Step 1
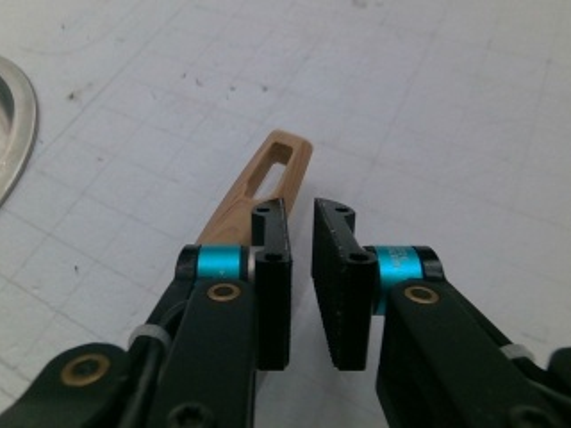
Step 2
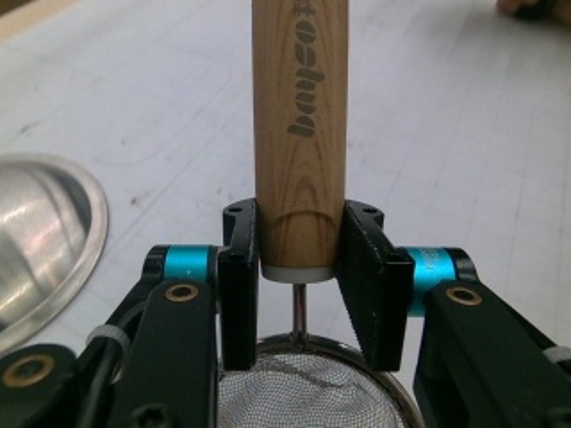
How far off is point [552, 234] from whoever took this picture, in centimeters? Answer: 23.1 cm
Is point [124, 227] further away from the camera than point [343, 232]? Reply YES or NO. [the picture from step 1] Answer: YES
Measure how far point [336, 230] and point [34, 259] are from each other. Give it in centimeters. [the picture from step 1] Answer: 11.3 cm
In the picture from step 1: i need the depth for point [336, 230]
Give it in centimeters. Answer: 8.7 cm
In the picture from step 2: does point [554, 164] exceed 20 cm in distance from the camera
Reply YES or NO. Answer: YES
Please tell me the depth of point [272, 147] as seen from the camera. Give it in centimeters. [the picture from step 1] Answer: 12.3 cm
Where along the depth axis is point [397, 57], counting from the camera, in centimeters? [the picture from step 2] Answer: 35.0 cm
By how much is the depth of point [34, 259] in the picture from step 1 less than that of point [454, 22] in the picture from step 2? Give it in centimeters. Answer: 26.3 cm
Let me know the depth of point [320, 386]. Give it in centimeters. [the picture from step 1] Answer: 11.1 cm
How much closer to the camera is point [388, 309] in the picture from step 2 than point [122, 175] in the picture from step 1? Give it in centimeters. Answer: 7.1 cm
